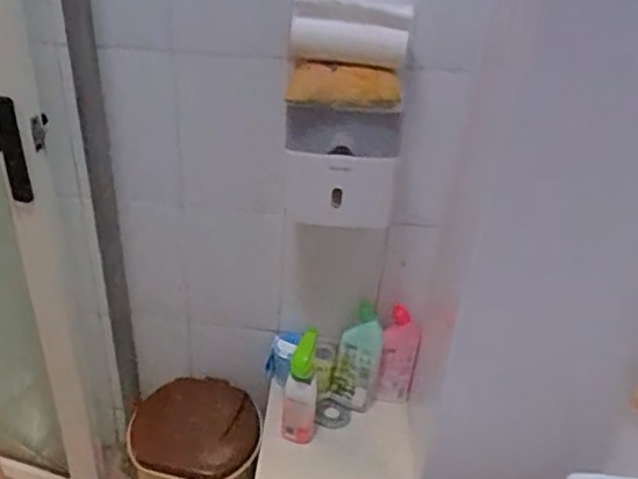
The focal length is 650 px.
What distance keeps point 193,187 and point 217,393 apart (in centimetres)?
47.5

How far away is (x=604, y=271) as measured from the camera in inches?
43.70

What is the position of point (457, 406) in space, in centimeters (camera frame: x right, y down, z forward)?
(27.8, 33.6, 132.1)

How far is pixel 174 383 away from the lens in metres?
1.405

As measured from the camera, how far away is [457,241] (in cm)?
115.4

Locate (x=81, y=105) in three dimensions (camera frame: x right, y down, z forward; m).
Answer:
(-0.392, -0.222, 1.051)

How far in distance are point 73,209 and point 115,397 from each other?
47.2cm

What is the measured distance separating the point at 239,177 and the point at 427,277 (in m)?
0.405

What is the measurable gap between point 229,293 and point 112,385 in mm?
371

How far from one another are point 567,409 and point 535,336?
0.466 ft

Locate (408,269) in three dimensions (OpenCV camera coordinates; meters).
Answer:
(0.172, 0.057, 1.264)

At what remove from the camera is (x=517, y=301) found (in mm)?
1170

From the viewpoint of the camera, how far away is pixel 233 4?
106.2 cm

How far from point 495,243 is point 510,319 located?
0.184 meters

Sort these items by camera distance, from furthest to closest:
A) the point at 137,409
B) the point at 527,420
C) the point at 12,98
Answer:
the point at 137,409
the point at 527,420
the point at 12,98

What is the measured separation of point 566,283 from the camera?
3.683 feet

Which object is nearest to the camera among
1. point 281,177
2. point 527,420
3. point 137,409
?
point 281,177

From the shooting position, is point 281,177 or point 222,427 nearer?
point 281,177

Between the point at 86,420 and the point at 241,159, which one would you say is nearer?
the point at 241,159

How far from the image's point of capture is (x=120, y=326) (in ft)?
4.335

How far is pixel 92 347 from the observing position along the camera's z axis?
1396mm

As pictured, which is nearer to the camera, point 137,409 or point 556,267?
point 556,267

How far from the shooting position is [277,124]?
3.412 ft
